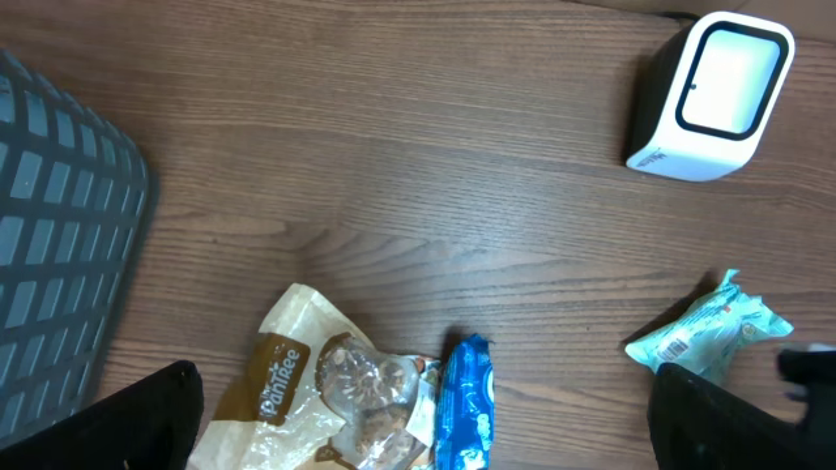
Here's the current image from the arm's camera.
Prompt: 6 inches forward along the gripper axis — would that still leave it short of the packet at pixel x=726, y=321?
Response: Yes

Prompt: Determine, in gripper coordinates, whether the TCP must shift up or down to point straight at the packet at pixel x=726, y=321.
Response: Down

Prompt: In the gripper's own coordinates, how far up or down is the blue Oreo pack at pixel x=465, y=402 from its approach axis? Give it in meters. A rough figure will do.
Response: 0.21 meters down

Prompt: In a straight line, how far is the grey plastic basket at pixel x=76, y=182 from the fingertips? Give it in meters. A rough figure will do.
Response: 0.29 meters

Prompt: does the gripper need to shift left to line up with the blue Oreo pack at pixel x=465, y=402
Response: No

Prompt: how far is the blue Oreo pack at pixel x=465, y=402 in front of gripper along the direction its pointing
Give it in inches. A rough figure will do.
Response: 7 inches

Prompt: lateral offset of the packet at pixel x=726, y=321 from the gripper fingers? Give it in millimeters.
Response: 277 millimeters to the right

